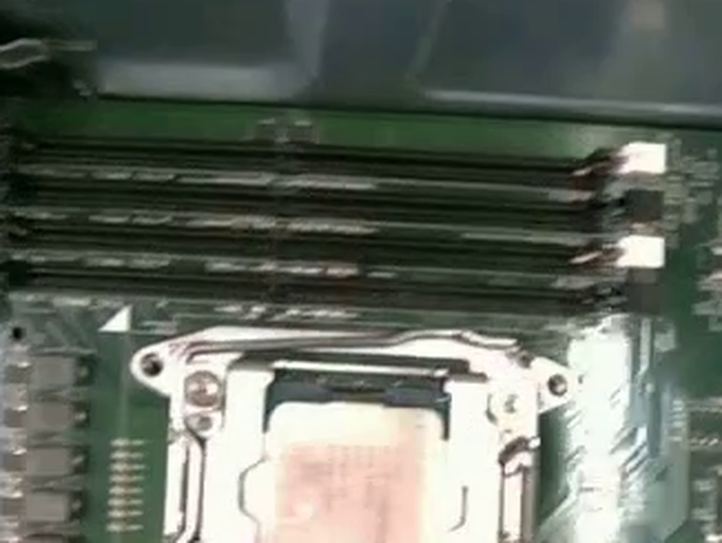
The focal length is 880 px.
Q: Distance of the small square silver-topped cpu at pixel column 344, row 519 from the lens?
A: Approximately 7.6in.
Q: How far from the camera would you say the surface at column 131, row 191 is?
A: Approximately 8.1in.
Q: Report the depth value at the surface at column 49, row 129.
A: Approximately 8.2in.
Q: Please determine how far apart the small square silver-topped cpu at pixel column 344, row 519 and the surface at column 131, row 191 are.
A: Approximately 3.6in.
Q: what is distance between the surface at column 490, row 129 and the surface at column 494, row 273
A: Approximately 1.4in.
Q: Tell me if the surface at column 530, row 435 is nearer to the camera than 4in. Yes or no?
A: No.
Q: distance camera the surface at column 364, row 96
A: Approximately 8.3in.
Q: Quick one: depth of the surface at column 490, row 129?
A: Approximately 8.6in.
